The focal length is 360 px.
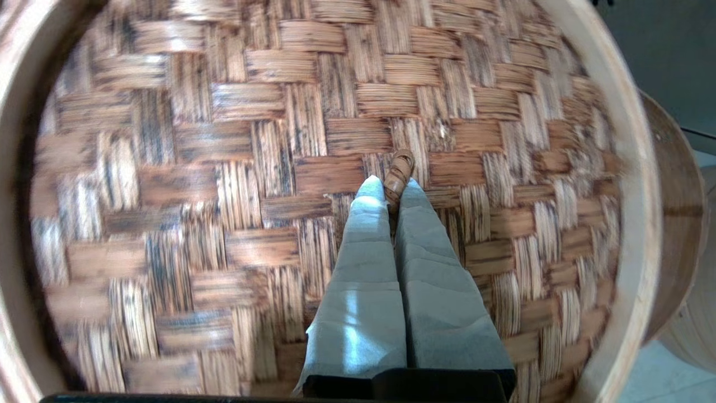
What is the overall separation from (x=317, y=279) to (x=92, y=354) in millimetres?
87

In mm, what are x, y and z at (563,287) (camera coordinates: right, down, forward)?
(94, 38, 166)

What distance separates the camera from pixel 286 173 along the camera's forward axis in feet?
0.483

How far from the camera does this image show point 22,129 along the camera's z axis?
5.08 inches

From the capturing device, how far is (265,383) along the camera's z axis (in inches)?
5.47

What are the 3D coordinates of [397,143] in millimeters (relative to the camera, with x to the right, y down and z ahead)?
(17, -27, 157)

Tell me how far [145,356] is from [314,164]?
3.84 inches

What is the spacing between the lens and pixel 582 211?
0.171m

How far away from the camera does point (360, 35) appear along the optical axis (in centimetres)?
15.4

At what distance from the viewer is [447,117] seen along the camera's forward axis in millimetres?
162

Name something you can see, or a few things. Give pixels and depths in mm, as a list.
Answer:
- small loop handle (398, 174): 146 mm

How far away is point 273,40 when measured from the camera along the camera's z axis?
147mm

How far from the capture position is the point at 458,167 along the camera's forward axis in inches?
6.36

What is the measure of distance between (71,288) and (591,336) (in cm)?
22.0

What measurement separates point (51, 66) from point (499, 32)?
0.605ft
